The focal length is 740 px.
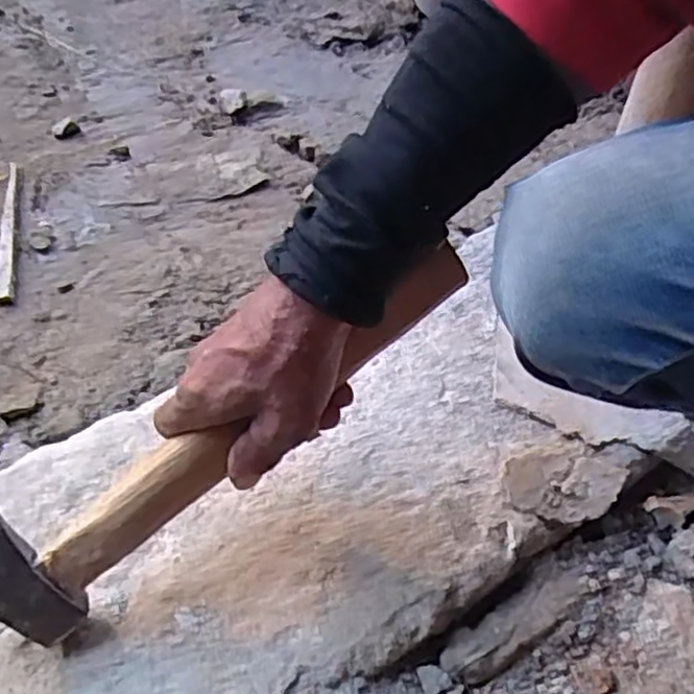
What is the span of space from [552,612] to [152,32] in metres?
0.88

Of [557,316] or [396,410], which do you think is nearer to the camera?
[557,316]

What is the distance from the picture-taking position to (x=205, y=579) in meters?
0.47

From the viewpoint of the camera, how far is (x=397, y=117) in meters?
0.35

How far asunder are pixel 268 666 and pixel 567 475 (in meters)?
0.23

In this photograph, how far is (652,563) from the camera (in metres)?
0.51

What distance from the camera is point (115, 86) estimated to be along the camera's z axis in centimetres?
92.5

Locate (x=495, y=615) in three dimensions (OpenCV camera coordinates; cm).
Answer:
(9.7, 17.5, 48.1)

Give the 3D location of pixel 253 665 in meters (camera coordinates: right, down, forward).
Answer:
(-0.055, 0.188, 0.434)

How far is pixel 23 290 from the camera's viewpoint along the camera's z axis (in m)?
0.70

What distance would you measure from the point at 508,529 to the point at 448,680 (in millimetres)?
102

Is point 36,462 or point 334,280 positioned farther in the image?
point 36,462

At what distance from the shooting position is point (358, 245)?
34.9 cm

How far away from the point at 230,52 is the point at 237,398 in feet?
2.36

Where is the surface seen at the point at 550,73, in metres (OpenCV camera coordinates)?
(0.097, -0.130, 0.350)

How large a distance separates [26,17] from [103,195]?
1.395 feet

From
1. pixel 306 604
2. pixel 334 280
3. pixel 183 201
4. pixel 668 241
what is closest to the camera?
pixel 668 241

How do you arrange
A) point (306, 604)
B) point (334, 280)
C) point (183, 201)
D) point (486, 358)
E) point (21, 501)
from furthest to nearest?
1. point (183, 201)
2. point (486, 358)
3. point (21, 501)
4. point (306, 604)
5. point (334, 280)

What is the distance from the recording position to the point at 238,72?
0.94 meters

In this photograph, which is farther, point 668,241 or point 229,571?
point 229,571

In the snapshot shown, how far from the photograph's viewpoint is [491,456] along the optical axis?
0.52m

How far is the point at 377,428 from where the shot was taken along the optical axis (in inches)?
20.90

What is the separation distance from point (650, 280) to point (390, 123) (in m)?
0.14
